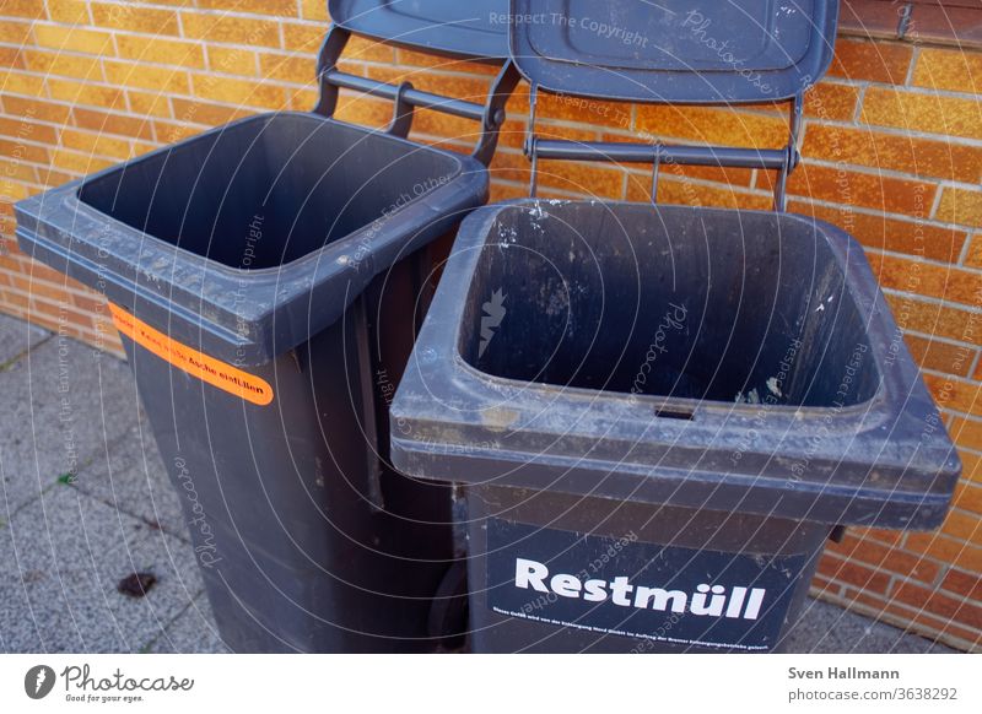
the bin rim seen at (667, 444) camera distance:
94.2 cm.
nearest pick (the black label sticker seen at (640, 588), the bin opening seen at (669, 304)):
The black label sticker.
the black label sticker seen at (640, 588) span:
27.8 cm.
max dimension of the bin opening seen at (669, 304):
43.2 cm.
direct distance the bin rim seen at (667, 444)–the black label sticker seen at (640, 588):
19.7 cm.
